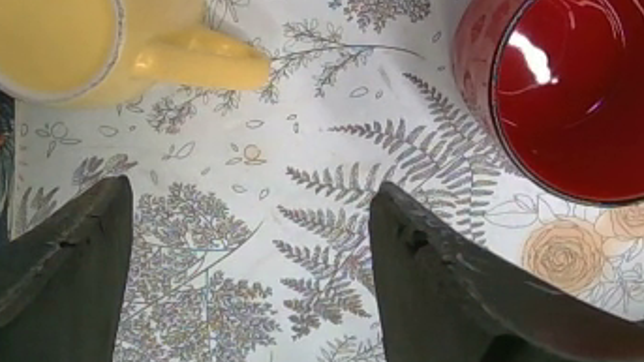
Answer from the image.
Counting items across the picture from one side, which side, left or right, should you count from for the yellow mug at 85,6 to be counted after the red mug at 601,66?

right

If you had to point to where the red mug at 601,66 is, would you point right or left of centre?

right

